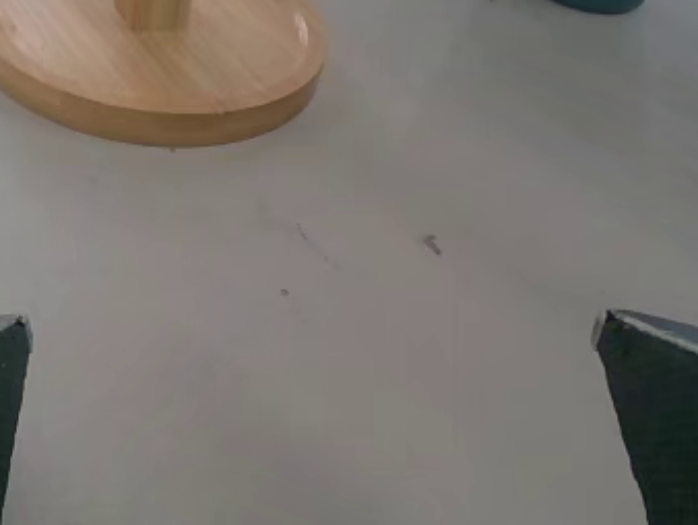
| depth gap the spot at column 676, row 56 vs the spot at column 389, row 94 (cm) | 8.0 |
| sensor-to-spot at column 690, row 488 distance (cm) | 8.4 |
| the spot at column 155, row 426 depth (from camera) (cm) | 16.0 |
| nearer item, the spot at column 259, row 523 vs the spot at column 188, row 220 | spot at column 259, row 523 |
| the spot at column 98, row 52 distance from lens (cm) | 24.8 |
| the spot at column 389, row 94 to the spot at column 676, row 56 straight line (cm) | 15.3 |
